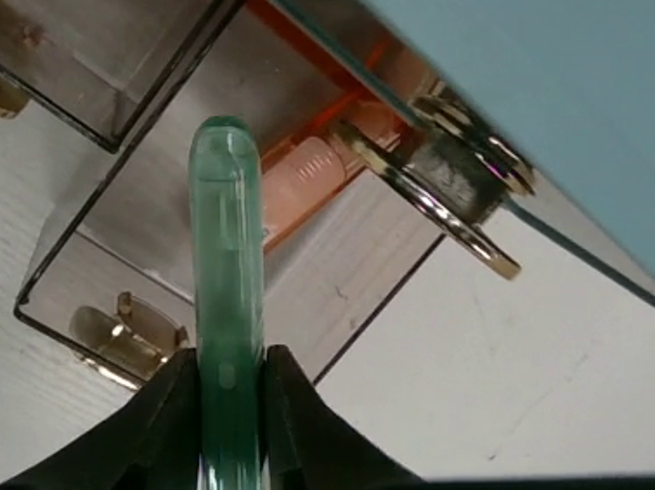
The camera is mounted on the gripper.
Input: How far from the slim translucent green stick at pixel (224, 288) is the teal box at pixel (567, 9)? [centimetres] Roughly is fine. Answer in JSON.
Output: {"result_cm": 7}
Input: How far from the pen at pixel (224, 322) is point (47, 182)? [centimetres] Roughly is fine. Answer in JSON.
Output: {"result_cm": 12}
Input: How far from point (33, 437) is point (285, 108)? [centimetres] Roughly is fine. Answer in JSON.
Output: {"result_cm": 15}
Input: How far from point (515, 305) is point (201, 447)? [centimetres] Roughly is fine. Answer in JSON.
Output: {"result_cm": 18}
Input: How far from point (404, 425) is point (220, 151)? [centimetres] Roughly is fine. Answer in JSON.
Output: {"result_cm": 19}
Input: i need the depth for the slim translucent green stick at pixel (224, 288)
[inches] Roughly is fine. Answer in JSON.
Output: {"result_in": 5}
